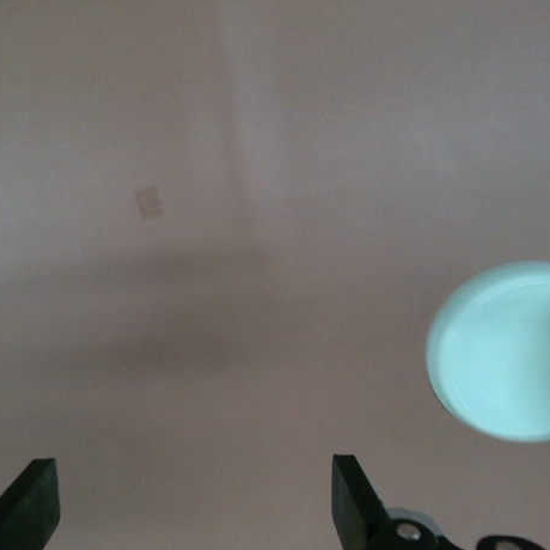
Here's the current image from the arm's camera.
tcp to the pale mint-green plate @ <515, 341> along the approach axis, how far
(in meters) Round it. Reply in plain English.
The approach depth from the fingertips to the pale mint-green plate @ <515, 341> is about 0.28 m.
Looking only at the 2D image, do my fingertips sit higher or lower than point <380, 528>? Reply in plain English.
The fingertips are higher in the 2D image.
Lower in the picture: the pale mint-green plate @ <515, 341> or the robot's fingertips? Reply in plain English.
In the picture, the robot's fingertips appear lower than the pale mint-green plate @ <515, 341>.
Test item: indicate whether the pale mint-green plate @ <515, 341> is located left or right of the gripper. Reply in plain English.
Aligning the TCP with the pale mint-green plate @ <515, 341> requires a shift to the right.
